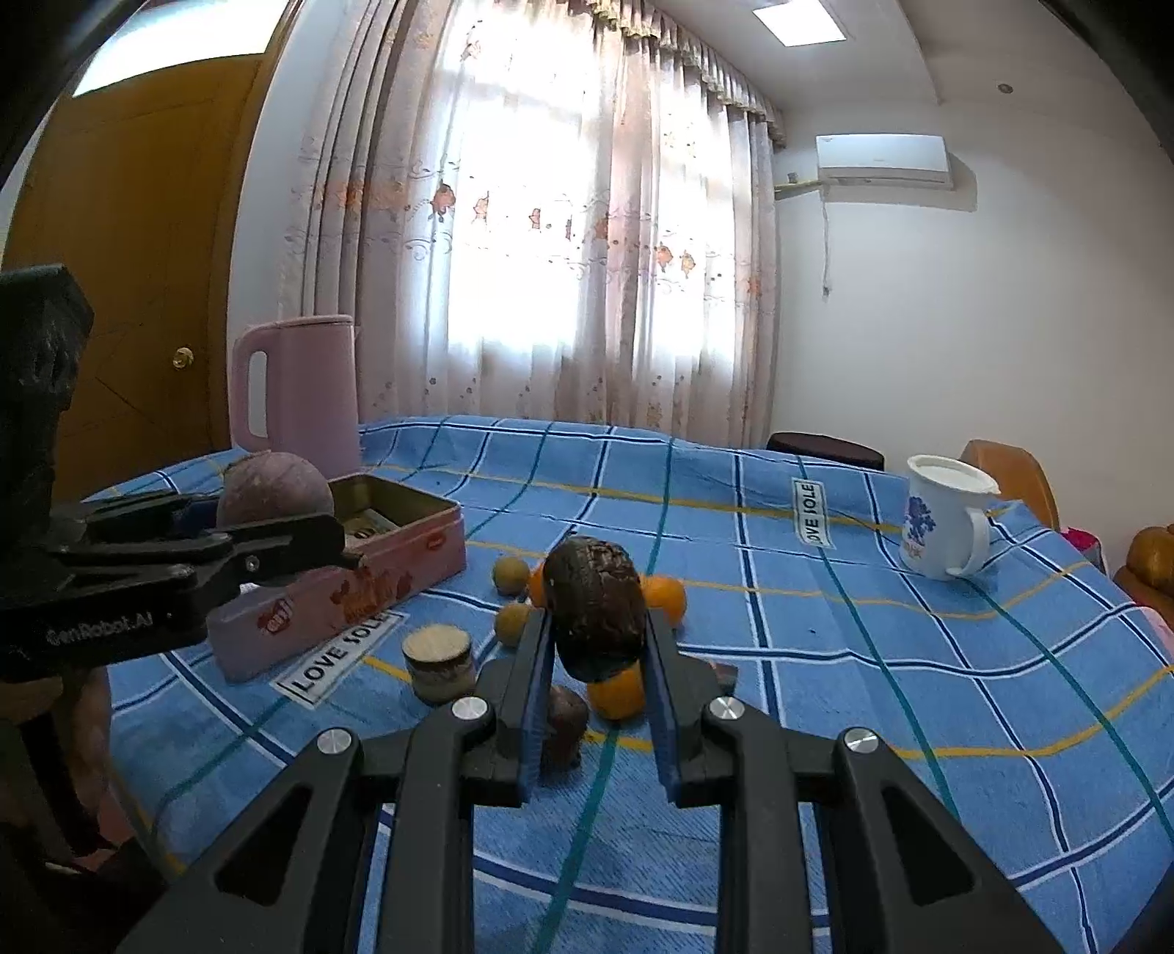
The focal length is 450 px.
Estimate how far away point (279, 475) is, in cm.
12.9
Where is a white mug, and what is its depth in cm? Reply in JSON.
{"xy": [947, 528], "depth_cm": 30.5}
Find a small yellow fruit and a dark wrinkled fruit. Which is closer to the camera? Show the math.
Small yellow fruit: at (503, 621), depth ≈ 23.3 cm
Dark wrinkled fruit: at (588, 577), depth ≈ 10.7 cm
Comparison: 10.7 < 23.3
Closer to the camera: dark wrinkled fruit
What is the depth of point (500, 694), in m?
0.08
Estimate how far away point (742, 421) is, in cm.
228.5
